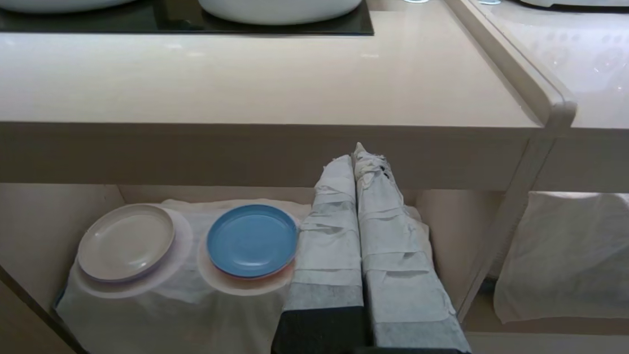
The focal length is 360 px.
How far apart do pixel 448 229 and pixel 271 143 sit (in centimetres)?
41.7

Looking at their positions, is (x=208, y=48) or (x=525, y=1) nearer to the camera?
(x=208, y=48)

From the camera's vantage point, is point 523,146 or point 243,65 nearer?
point 523,146

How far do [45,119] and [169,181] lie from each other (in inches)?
5.62

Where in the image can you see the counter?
(243, 75)

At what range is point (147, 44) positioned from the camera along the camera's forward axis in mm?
559

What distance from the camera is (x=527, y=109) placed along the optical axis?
1.308 ft

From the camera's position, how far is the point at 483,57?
508 mm

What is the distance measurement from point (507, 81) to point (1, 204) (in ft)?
2.587

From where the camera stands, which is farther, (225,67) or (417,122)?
(225,67)

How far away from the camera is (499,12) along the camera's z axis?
680 mm

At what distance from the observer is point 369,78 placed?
18.18 inches

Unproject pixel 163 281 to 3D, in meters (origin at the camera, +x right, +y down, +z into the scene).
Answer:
(-0.293, 0.204, 0.705)

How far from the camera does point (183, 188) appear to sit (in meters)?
0.882

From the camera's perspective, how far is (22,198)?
641 millimetres

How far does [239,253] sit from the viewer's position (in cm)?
73.9

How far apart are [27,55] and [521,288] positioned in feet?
3.084

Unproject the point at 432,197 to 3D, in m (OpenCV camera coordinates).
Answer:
(0.252, 0.045, 0.767)
